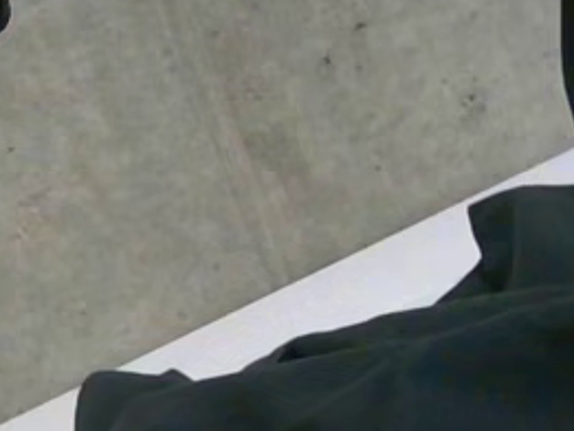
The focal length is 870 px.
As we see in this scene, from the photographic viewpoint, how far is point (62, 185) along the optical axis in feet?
2.062

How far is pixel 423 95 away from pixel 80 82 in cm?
28.1

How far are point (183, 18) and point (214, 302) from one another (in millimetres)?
217

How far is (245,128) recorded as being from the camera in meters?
0.678

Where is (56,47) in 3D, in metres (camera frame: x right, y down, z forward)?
(-0.167, -0.121, 0.623)

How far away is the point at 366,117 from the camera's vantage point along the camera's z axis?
2.345 feet

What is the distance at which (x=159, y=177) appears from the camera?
655 mm

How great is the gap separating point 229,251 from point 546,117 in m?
0.309

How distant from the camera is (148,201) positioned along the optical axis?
0.653 m

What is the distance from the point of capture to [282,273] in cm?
69.5

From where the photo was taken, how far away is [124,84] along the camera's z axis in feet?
2.105

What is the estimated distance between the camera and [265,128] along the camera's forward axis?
2.243ft

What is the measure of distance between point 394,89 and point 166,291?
9.82 inches

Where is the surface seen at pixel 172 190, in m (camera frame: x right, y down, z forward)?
(-0.088, -0.019, 0.659)

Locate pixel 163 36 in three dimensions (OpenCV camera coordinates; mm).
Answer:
(-93, -133, 651)

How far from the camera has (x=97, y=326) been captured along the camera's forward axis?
2.109 feet
